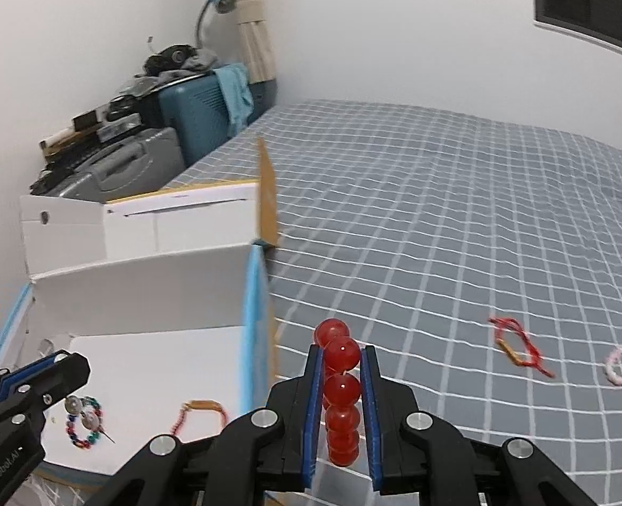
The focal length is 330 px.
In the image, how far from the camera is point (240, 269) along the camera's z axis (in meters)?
0.342

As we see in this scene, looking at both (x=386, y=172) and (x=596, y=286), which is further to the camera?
(x=386, y=172)

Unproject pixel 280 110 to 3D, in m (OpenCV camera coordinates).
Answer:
(-0.123, -0.529, 1.144)

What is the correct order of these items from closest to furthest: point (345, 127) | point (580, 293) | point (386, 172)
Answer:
1. point (580, 293)
2. point (386, 172)
3. point (345, 127)

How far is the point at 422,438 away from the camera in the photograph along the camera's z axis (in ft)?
0.205

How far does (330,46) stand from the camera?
104.5 centimetres

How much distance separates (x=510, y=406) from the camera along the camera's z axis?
0.848ft

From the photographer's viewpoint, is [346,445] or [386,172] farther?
[386,172]

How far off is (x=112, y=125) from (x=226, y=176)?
15.96 inches

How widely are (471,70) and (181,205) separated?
981mm

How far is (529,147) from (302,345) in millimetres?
872

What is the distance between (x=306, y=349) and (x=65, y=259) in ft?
1.308

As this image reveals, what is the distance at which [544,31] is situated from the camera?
67.7cm

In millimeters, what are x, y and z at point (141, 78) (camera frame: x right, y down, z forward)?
(-562, -567, 856)

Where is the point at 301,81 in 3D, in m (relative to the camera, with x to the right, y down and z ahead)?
(-0.051, -0.675, 1.177)

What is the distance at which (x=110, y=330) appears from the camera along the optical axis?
388 mm

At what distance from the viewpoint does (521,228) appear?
0.524 m

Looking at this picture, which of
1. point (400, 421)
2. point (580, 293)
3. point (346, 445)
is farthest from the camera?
point (580, 293)

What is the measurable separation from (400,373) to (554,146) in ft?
2.938

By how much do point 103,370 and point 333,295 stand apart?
0.326 metres

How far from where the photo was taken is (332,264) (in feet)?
1.597

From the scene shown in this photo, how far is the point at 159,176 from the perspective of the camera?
2.865 feet

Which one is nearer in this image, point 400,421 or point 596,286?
point 400,421
